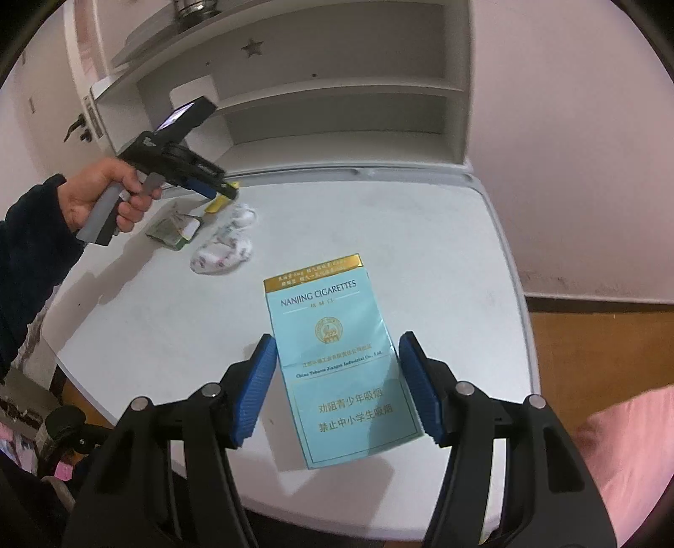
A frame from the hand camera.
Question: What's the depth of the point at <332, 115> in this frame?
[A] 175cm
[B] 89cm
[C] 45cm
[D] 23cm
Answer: C

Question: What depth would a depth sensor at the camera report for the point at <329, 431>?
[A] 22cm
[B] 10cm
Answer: B

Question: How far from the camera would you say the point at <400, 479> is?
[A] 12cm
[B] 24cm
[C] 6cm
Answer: A

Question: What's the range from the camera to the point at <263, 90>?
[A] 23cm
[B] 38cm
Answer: B

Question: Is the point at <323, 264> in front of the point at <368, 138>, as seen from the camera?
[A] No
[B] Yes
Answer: B

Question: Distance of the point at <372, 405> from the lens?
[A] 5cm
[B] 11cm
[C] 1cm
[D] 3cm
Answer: B

